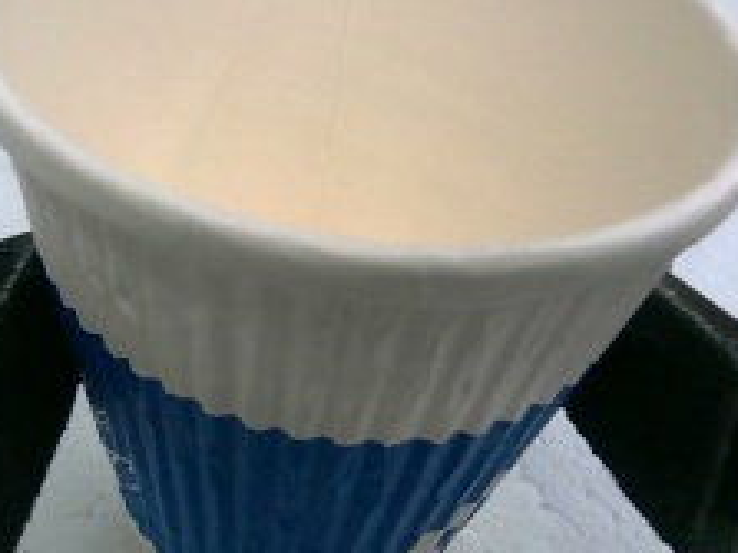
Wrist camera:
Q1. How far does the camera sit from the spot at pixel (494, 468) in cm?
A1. 7 cm

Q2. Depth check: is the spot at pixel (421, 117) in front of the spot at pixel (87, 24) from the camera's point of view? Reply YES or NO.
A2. NO

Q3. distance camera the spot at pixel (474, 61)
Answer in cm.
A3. 10 cm

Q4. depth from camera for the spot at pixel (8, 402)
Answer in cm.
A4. 7 cm

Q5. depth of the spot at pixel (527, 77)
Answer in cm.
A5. 9 cm

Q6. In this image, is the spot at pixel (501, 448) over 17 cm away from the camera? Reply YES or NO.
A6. NO

